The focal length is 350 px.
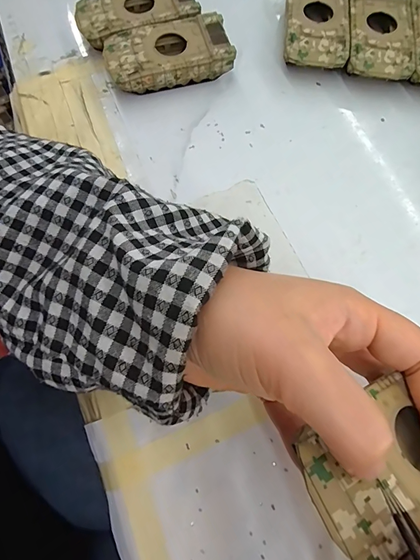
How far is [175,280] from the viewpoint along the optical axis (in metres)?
0.123

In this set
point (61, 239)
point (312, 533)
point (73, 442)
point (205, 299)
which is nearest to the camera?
point (205, 299)

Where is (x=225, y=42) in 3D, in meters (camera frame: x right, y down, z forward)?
(0.012, -0.183, 0.257)

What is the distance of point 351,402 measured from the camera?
0.369 ft

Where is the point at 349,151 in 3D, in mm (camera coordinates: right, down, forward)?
(106, -99, 263)

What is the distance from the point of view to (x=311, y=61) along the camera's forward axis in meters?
0.263

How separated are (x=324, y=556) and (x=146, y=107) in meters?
0.309

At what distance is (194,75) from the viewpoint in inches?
10.36

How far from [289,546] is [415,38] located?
0.356 meters

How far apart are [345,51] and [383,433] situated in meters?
0.277

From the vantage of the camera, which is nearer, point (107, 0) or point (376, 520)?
point (376, 520)

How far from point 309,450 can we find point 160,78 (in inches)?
10.14

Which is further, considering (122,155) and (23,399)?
(23,399)

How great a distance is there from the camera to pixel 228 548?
19.3cm

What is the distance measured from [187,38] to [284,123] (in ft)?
0.332

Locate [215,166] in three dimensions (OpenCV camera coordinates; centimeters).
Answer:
(0.4, -8.5, 25.6)

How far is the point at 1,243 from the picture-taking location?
0.514ft

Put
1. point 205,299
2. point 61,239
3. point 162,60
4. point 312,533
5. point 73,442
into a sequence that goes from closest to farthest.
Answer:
point 205,299
point 61,239
point 312,533
point 162,60
point 73,442

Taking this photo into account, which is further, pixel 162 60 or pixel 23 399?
pixel 23 399

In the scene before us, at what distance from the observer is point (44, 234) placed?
160 mm

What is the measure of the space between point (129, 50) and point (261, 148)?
0.413 ft

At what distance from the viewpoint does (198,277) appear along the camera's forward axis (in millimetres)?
123

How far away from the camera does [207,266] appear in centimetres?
12.5
